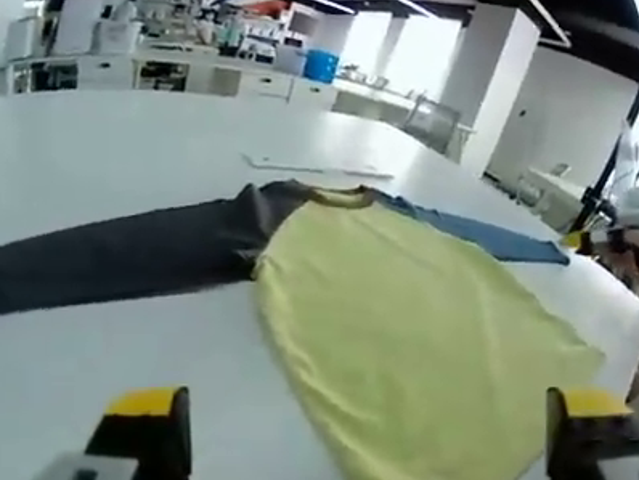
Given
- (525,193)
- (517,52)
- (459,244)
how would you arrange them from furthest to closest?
(517,52)
(525,193)
(459,244)

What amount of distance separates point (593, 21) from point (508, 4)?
1.25 meters

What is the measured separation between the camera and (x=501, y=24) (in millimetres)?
3335

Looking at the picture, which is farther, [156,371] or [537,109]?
[537,109]

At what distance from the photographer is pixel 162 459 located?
66 mm

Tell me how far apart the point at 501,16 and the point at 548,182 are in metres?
3.00

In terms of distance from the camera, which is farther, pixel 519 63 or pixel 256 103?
pixel 519 63

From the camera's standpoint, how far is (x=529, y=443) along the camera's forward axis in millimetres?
192

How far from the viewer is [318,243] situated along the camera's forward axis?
14.94 inches

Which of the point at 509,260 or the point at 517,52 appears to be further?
the point at 517,52

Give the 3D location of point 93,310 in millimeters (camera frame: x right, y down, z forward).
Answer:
(-180, 53, 219)

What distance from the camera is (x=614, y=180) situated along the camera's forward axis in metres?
0.73

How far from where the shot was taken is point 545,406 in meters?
0.23

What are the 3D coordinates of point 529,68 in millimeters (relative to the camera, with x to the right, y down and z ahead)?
(3212, -2803, 4097)

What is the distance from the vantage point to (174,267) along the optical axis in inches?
11.13

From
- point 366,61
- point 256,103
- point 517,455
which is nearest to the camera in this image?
point 517,455

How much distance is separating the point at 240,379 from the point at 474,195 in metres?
0.73

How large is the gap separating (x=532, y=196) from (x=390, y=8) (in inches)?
203.00

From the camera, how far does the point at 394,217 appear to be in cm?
49.7

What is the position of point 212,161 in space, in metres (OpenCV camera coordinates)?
(-0.171, -0.124, 0.508)

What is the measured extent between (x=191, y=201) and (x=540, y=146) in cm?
523.3

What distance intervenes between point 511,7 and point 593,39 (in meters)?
1.25

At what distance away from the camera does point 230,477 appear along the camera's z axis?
0.15 metres
